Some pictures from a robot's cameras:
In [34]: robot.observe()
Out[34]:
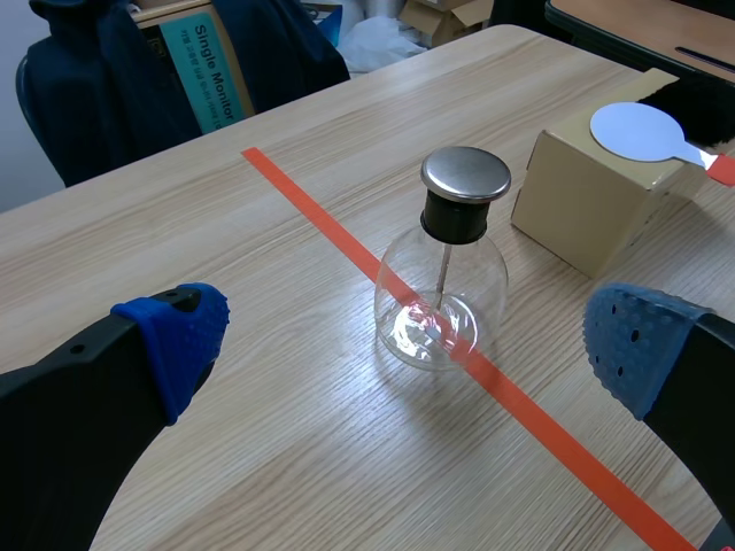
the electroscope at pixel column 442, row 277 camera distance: 279 mm.
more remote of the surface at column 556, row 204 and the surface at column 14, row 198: The surface at column 14, row 198.
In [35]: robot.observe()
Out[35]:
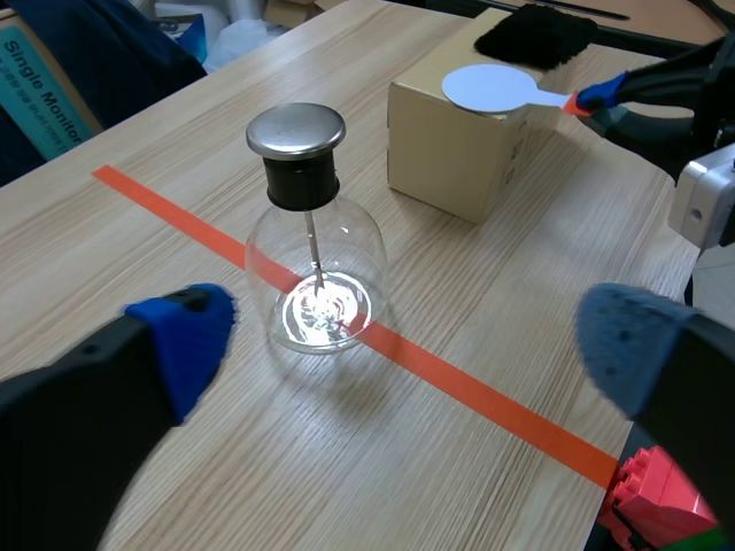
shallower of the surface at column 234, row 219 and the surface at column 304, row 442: The surface at column 304, row 442.
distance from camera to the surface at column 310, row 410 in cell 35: 291 mm.
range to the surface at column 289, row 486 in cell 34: 288 mm.
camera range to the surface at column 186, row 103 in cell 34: 565 mm.
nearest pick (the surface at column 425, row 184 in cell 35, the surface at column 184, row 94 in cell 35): The surface at column 425, row 184 in cell 35.
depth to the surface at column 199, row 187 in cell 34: 481 mm.
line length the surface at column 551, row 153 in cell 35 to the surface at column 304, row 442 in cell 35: 363 mm.
